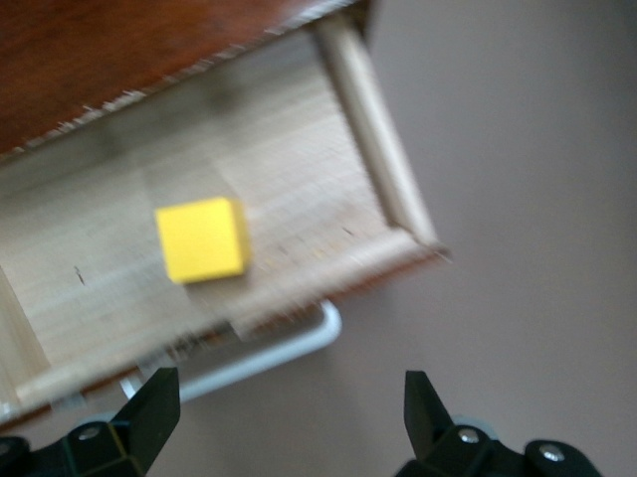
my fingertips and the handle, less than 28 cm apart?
yes

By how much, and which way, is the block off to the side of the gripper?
6.5 cm to the left

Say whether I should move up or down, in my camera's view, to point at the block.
up

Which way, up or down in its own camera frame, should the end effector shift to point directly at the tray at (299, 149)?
up

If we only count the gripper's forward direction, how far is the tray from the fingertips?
14.5 cm

